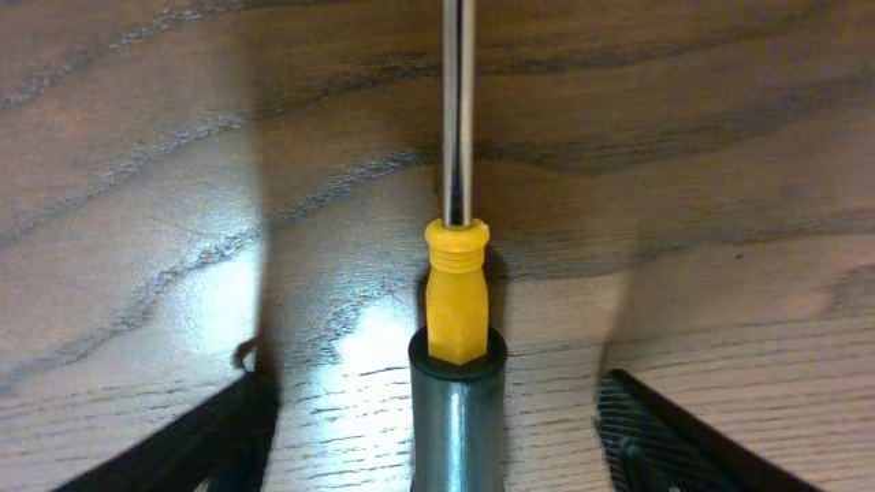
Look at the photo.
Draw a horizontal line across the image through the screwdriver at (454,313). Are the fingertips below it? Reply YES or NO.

YES.

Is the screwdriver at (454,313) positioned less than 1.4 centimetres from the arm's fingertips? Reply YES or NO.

NO.

